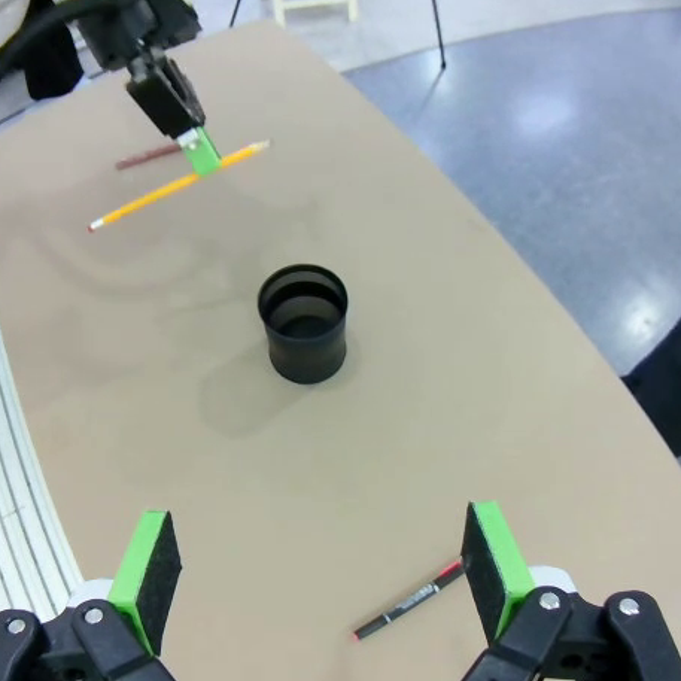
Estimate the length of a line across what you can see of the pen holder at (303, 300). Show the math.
Physical size ≈ 12.0 cm
Edges: (303, 264), (303, 383)
Apparent size = 383 - 264 = 119 px
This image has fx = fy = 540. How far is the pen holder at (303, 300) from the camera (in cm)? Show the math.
Distance = focal length · physical size / apparent size = 540 · 12.0 / 119 = 54.5 cm
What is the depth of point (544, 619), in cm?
8.6
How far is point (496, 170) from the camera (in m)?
1.93
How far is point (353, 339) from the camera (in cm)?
58.0
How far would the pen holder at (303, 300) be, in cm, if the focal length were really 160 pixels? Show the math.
Distance = focal length · physical size / apparent size = 160 · 12.0 / 119 = 16.1 cm
